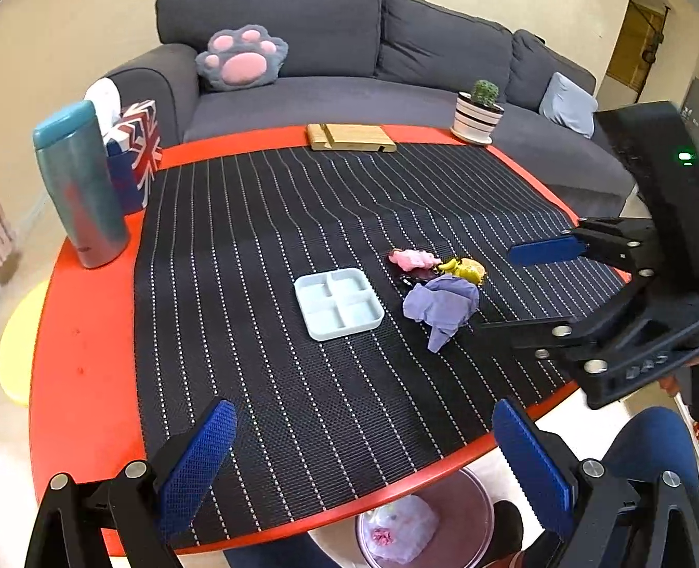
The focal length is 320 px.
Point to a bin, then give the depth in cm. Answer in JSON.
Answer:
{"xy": [426, 526], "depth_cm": 46.5}

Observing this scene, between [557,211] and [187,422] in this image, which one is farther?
[557,211]

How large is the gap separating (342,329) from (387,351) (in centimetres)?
3.7

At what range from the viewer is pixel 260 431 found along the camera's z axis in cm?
17.7

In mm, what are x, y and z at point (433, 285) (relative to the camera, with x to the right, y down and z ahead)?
(62, 0, 231)

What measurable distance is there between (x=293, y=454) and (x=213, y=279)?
0.512ft

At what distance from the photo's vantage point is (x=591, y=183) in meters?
1.068

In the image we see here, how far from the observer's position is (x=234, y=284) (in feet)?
0.829

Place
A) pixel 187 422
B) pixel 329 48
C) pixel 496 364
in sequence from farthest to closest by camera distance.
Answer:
pixel 329 48 → pixel 496 364 → pixel 187 422

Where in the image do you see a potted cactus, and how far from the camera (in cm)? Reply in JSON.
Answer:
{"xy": [480, 110], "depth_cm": 49.7}

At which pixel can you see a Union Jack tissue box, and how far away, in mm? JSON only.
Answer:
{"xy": [132, 155], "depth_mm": 268}

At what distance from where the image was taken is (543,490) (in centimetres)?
6.1

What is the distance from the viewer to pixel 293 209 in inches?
13.01

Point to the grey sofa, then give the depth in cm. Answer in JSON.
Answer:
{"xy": [361, 40], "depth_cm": 93.6}

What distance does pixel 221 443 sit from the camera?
0.093m

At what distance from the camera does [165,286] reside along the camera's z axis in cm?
24.1

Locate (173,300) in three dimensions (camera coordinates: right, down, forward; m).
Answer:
(-0.144, 0.010, 0.234)

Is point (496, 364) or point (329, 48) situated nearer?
point (496, 364)

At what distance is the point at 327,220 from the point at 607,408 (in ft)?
3.342

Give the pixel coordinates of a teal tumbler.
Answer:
(80, 186)

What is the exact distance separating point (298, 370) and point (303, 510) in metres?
0.093

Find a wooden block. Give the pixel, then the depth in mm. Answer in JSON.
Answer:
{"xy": [351, 137], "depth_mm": 447}

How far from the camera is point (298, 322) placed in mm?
236
